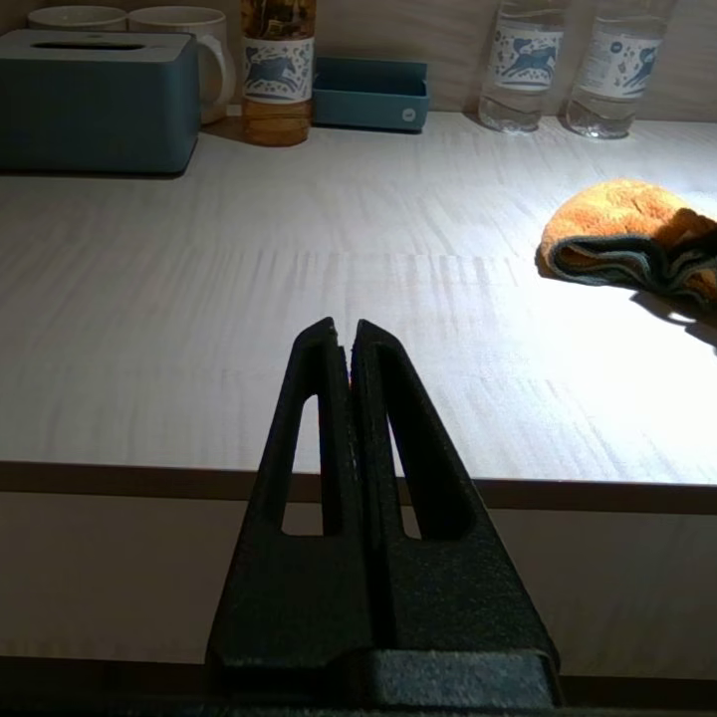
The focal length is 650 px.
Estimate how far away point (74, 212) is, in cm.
46.8
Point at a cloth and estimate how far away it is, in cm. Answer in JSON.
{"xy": [618, 235], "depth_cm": 40.5}
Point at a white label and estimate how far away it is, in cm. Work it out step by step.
Position in the image: (618, 66)
Edge pixels: (589, 53), (650, 74)
Apparent size = √((650 - 589)² + (74 - 53)²) = 65 px
Physical size ≈ 6.0 cm
Depth = focal length × physical size / apparent size = 650 × 6.0 / 65 = 60.0 cm
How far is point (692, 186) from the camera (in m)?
0.545
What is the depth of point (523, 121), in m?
0.637
